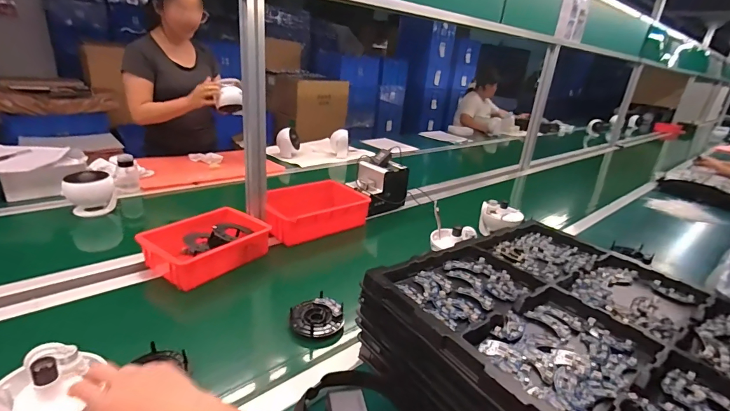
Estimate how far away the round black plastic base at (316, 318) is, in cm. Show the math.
Endpoints: (289, 315), (343, 315)
Real span ≈ 10.2 cm
Apparent span = 343 - 289 = 54 px
Focal length ≈ 370 px
Distance = focal length * real span / apparent span = 370 * 10.2 / 54 = 69.9 cm
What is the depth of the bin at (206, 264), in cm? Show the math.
Endpoints: (146, 266), (270, 227)
Real span ≈ 30.4 cm
Apparent span = sqrt((270 - 146)^2 + (266 - 227)^2) = 130 px
Distance = focal length * real span / apparent span = 370 * 30.4 / 130 = 86.5 cm
